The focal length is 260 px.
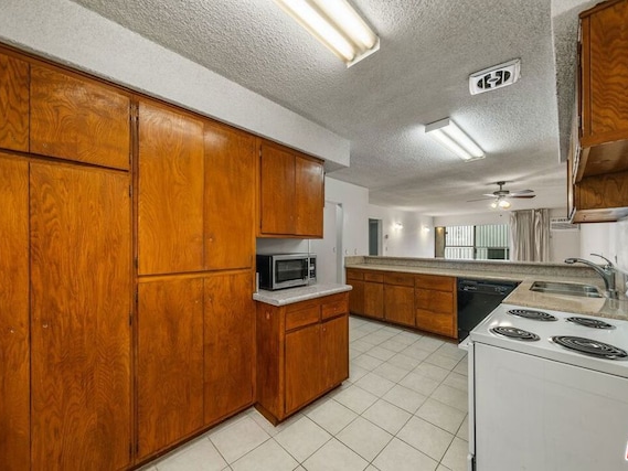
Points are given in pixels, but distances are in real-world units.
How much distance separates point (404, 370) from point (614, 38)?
278 centimetres

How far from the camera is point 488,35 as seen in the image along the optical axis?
139 centimetres

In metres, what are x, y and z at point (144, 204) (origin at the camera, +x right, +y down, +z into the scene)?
(-1.02, -0.19, 1.61)

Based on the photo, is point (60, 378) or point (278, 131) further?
point (278, 131)

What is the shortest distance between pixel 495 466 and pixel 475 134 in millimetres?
2769

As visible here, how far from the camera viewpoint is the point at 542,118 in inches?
89.5

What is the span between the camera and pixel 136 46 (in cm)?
153

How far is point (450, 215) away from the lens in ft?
31.8

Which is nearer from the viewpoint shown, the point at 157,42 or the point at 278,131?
the point at 157,42

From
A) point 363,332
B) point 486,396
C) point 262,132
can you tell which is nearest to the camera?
point 486,396

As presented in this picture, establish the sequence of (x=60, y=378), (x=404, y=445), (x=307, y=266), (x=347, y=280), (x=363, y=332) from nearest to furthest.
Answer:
(x=60, y=378)
(x=404, y=445)
(x=307, y=266)
(x=363, y=332)
(x=347, y=280)

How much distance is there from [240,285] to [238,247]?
11.6 inches

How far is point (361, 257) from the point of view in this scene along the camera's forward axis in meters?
5.24

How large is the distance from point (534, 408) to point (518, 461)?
9.5 inches

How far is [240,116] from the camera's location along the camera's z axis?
1968 mm

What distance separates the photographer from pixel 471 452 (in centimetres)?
114

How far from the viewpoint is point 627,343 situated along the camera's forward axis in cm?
99

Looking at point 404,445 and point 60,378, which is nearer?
point 60,378

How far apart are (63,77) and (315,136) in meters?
1.74

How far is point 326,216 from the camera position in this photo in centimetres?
458

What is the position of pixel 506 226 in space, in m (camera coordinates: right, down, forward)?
(6.79, -0.31, 8.69)

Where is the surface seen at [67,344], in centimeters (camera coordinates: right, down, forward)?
(-125, 56, 138)

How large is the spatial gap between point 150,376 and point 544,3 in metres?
2.92
